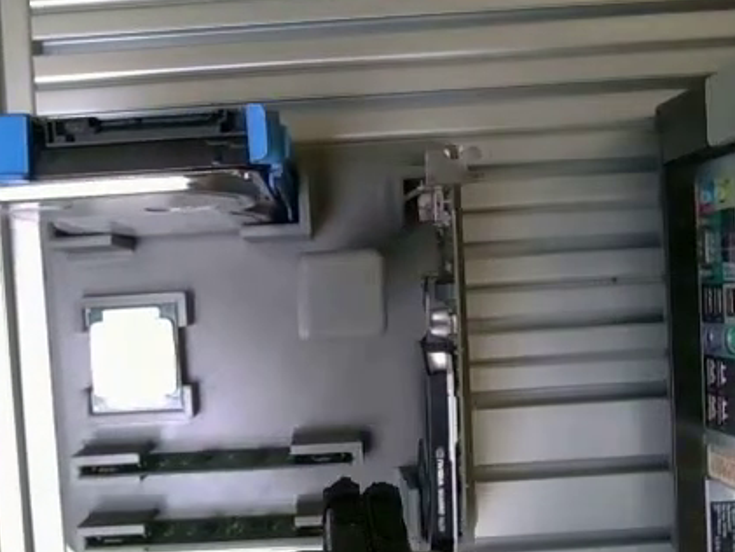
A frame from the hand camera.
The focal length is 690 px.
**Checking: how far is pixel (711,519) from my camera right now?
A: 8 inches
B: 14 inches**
B

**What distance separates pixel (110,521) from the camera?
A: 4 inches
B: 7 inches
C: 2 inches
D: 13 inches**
D

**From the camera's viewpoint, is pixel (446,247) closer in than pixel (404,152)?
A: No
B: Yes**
B

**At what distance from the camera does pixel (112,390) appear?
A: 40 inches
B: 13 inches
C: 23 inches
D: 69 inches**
B

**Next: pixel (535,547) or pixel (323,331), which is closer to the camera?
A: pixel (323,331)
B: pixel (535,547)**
A

